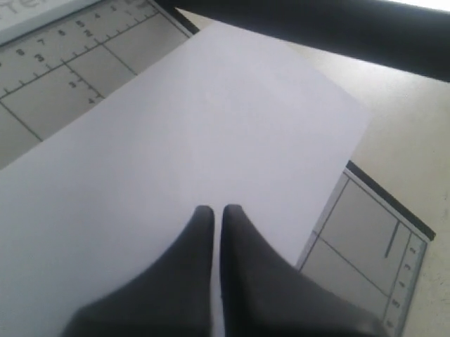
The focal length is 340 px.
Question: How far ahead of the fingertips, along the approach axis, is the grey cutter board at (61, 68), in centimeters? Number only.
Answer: 5.4

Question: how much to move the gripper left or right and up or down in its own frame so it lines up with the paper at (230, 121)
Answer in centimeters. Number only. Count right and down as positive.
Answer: [0.1, -2.7]

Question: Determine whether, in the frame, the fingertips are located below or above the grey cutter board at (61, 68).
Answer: Below.

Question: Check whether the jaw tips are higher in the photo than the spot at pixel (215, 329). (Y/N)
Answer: Y.

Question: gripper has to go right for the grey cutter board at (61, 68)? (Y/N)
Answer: N.

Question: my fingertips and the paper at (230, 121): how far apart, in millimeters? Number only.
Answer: 70

